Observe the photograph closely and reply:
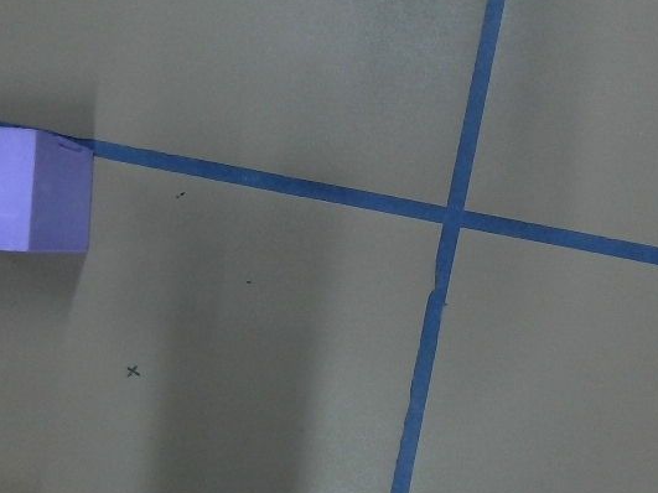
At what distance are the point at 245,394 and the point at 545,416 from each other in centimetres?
17.5

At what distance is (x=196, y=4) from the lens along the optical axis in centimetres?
33.8

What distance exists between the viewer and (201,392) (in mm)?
339

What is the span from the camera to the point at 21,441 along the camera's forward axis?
0.345m

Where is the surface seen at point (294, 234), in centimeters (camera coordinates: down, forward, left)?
(-0.7, 33.6, 2.0)

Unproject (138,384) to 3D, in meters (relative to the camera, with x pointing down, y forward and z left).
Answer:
(0.081, 0.341, 0.111)

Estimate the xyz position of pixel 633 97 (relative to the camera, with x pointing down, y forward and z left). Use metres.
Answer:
(-0.087, 0.324, -0.177)

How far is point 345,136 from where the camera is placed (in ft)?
1.095

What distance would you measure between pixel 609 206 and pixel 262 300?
20.9 centimetres

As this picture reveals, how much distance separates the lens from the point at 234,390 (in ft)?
1.108

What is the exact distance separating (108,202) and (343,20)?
174 millimetres

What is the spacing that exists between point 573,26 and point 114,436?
0.359 m

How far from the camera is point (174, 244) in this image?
1.114 feet

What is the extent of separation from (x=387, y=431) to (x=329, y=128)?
18.0 cm

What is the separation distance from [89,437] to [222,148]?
0.611 feet

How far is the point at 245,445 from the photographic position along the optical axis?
337 millimetres

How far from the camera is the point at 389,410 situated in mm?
333

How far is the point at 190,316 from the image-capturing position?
339 millimetres
